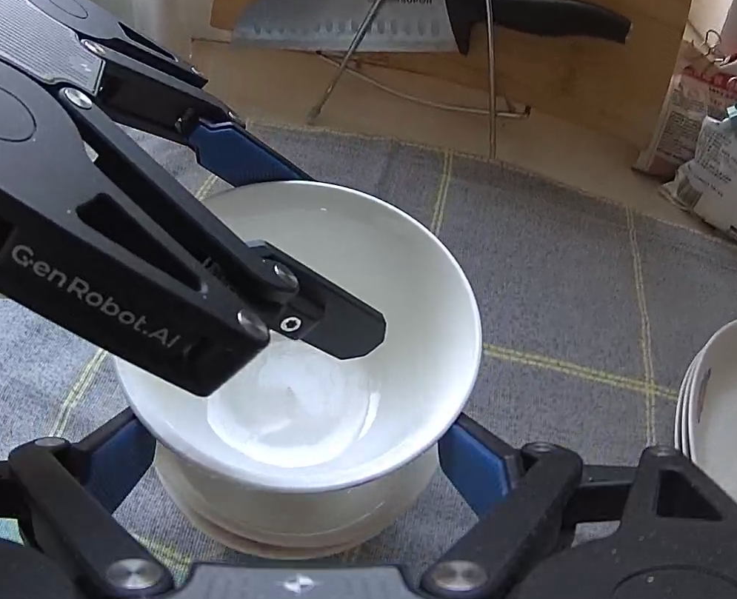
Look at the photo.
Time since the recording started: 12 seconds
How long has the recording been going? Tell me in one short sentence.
The recording has been going for 12 seconds.
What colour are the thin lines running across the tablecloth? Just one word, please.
Yellow
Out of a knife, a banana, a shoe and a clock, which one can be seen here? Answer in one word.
Knife
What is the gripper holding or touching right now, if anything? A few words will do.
A white bowl
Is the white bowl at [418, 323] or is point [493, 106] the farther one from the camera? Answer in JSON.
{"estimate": "point [493, 106]"}
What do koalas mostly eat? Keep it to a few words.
Mostly eucalyptus leaves
